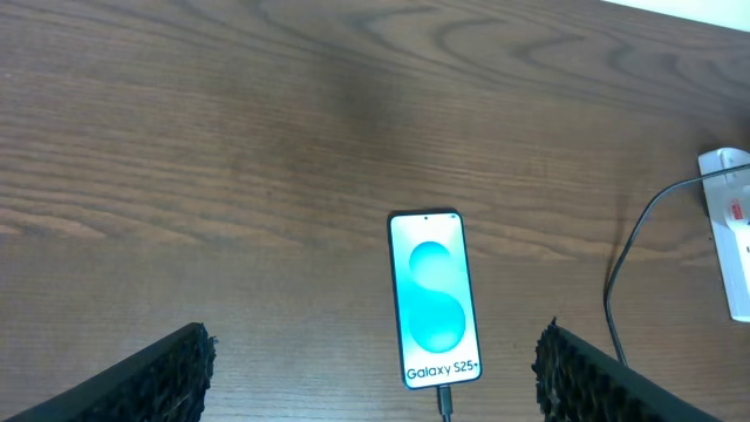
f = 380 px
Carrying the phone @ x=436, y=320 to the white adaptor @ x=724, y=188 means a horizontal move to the right in the frame.
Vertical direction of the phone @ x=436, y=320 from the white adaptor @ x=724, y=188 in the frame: down
